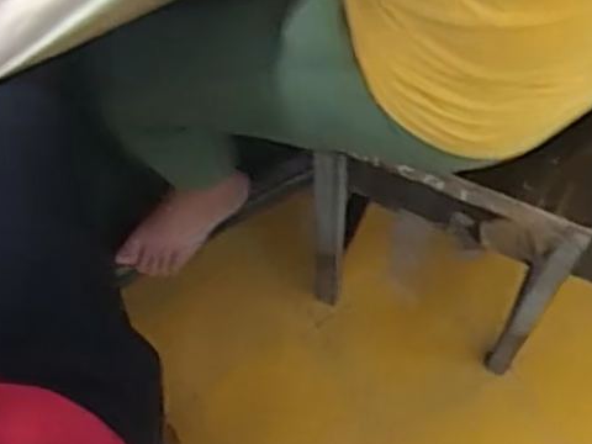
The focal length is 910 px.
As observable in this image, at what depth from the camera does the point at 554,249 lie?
89.7 centimetres

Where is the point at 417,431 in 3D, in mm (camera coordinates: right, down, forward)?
(167, 286, 1250)

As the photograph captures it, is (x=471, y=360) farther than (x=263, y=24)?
Yes

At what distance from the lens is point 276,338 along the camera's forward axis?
1.286 metres

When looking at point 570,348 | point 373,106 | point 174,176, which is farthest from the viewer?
point 570,348

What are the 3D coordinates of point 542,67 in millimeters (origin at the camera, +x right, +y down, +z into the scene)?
(186, -117, 673)

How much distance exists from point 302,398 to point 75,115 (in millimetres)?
495

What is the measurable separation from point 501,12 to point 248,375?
2.525ft

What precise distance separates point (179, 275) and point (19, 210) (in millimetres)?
306

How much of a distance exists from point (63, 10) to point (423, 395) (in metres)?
0.772

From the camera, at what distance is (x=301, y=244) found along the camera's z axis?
51.35 inches

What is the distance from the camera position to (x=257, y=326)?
4.222 ft

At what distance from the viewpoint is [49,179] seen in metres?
1.079

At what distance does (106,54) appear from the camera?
3.043 feet

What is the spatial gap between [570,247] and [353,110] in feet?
0.844

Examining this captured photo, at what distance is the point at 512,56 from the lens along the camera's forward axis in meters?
0.656

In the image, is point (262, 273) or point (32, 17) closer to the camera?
point (32, 17)

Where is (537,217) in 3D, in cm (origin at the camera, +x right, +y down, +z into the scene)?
(23.0, -0.4, 85.9)

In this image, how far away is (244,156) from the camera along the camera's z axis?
50.03 inches

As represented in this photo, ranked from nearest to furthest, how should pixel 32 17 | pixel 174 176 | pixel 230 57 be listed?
pixel 32 17 < pixel 230 57 < pixel 174 176

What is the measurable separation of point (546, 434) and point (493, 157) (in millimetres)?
593

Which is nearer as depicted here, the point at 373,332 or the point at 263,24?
the point at 263,24

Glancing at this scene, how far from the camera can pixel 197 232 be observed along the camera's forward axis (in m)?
1.241
